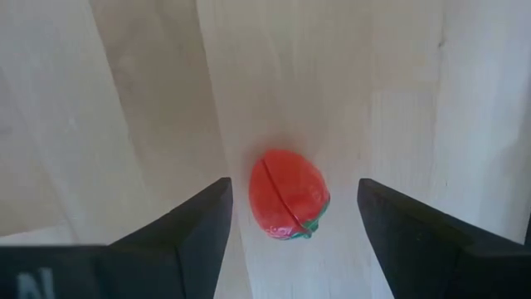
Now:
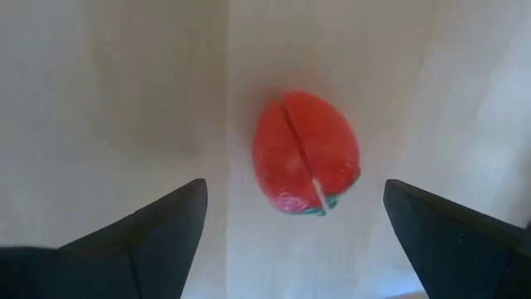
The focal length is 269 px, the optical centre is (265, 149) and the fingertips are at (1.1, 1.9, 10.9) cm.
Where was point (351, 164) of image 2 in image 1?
[320, 195]
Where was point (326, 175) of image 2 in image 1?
[301, 207]
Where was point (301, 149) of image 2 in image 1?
[277, 191]
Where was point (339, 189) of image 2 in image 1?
[315, 216]
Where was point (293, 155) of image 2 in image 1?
[274, 197]
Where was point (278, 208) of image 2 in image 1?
[273, 237]
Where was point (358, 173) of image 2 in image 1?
[328, 200]
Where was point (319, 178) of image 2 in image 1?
[296, 210]
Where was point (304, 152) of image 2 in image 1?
[281, 193]
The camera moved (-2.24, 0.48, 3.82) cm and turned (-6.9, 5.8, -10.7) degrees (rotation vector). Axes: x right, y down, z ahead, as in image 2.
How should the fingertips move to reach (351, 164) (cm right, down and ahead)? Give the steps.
Same point in image 1: (320, 195)
Lens distortion: small
With the camera's turn undone = (320, 195) rotated by (6.9, -5.8, 10.7) degrees = (285, 169)
Parallax in x = 285 - 351 = -66 px
Pixels from centre = 285 - 265 = 20 px
Depth = (focal length · move right - pixels from centre · move ahead) / parallax = (269 · (-2.24) - 20 · 3.82) / (-66) = (-602.56 - 76.4) / (-66) = -678.96 / (-66) = 10.3 cm
Right of the camera = (x - centre x) · depth / focal length = (351 - 265) · 10.3 / 269 = 3.3 cm
Down from the camera = (y - centre y) · depth / focal length = (164 - 149) · 10.3 / 269 = 0.6 cm
Offset = (right, down, depth) - fingertips = (3.3, 0.6, 10.3) - (1.1, 1.9, 10.9) = (2.2, -1.3, -0.6) cm
Is that point where the fingertips would close? maybe
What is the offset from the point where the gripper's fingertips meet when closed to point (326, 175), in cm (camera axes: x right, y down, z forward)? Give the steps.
Same point in image 1: (301, 207)
Lens distortion: small
With the camera's turn undone = (301, 207) rotated by (6.9, -5.8, 10.7) degrees = (265, 177)
Parallax in x = 265 - 326 = -61 px
Pixels from centre = 265 - 265 = 0 px
Depth = (focal length · move right - pixels from centre · move ahead) / parallax = (269 · (-2.24) - 0 · 3.82) / (-61) = (-602.56 - 0) / (-61) = -602.56 / (-61) = 9.9 cm
Right of the camera = (x - centre x) · depth / focal length = (326 - 265) · 9.9 / 269 = 2.2 cm
Down from the camera = (y - centre y) · depth / focal length = (175 - 149) · 9.9 / 269 = 1.0 cm
Offset = (right, down, depth) - fingertips = (2.2, 1.0, 9.9) - (1.1, 1.9, 10.9) = (1.1, -0.9, -1.0) cm
Is that point where the fingertips would close? maybe
